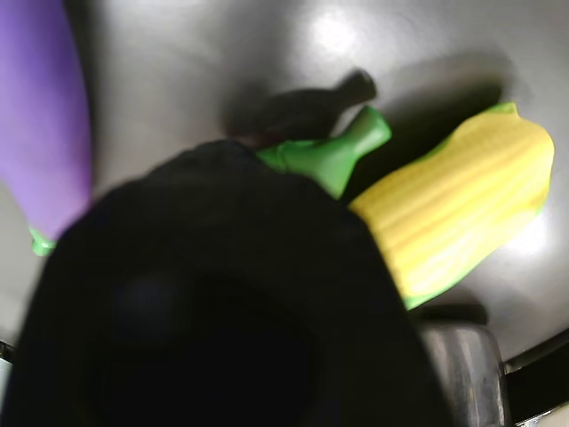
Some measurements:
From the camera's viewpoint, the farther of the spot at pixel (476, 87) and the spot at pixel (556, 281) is the spot at pixel (556, 281).
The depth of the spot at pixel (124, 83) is 109 mm.
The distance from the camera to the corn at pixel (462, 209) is 102 mm.
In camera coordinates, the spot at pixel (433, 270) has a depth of 110 mm.
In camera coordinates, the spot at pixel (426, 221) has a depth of 107 mm.
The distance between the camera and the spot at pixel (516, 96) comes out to 111 mm.
